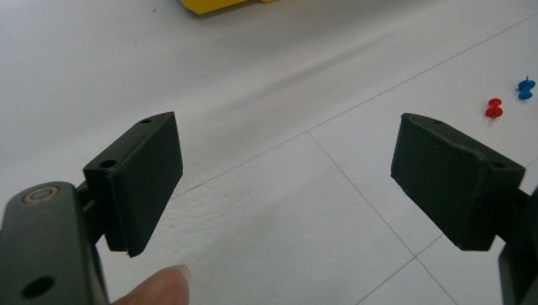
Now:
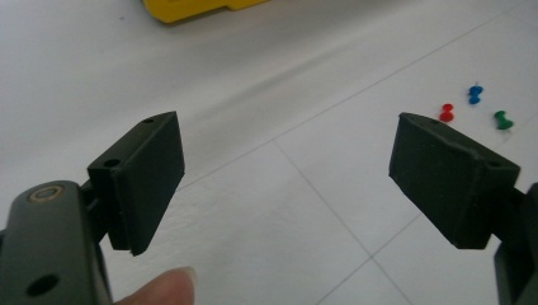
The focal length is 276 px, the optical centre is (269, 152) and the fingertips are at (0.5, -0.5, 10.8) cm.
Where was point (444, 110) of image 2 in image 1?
[491, 105]
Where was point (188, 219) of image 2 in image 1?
[220, 209]
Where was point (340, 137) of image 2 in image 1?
[378, 131]
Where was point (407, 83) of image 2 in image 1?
[449, 76]
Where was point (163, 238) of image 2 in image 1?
[195, 227]
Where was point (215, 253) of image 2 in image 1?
[248, 245]
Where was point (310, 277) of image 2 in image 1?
[349, 275]
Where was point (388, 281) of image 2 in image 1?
[434, 282]
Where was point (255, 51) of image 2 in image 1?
[287, 43]
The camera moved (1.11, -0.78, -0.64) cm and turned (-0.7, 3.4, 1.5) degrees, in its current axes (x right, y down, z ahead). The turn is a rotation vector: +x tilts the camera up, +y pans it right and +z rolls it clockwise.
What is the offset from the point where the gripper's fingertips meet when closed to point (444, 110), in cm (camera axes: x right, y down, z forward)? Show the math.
Same point in image 1: (491, 105)
Lens distortion: small, but there's too little parallax to triangulate reliably
Depth ≈ 20.9 cm
Right of the camera = (x - centre x) · depth / focal length = (444 - 269) · 20.9 / 276 = 13.3 cm
Down from the camera = (y - centre y) · depth / focal length = (110 - 152) · 20.9 / 276 = -3.2 cm
From the fingertips = (right, down, depth) - fingertips = (13.3, -3.2, 20.9) - (0.5, -0.5, 10.8) = (12.8, -2.7, 10.1) cm
Between the fingers? no
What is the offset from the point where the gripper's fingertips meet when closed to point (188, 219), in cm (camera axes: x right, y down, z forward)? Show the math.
Same point in image 1: (220, 209)
Lens distortion: small
With the camera's turn undone = (220, 209) rotated by (0.7, -3.4, -1.5) degrees = (205, 208)
Shift in x = 205 - 188 = 17 px
Pixels from centre = 205 - 269 = -64 px
Depth = (focal length · move right - pixels from centre · move ahead) / shift = (276 · 1.11 - (-64) · (-0.64)) / 17 = (306.36 - 40.96) / 17 = 265.4 / 17 = 15.6 cm
Right of the camera = (x - centre x) · depth / focal length = (188 - 269) · 15.6 / 276 = -4.6 cm
Down from the camera = (y - centre y) · depth / focal length = (219 - 152) · 15.6 / 276 = 3.8 cm
From the fingertips = (right, down, depth) - fingertips = (-4.6, 3.8, 15.6) - (0.5, -0.5, 10.8) = (-5.1, 4.3, 4.8) cm
Between the fingers? no
